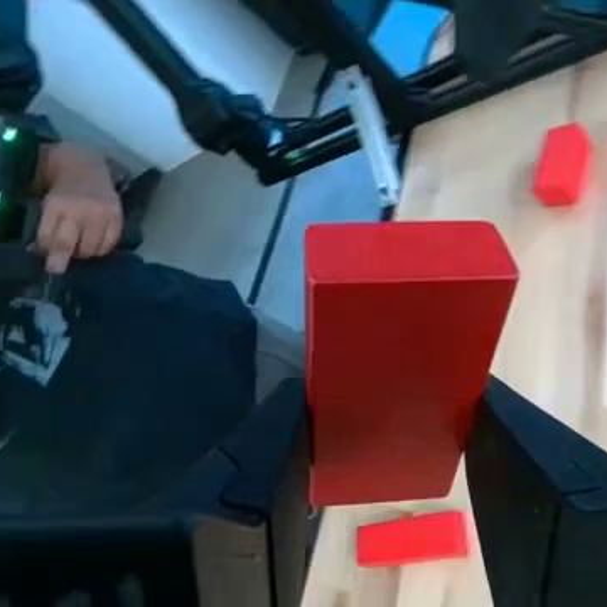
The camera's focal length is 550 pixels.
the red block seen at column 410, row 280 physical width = 2.8 centimeters.
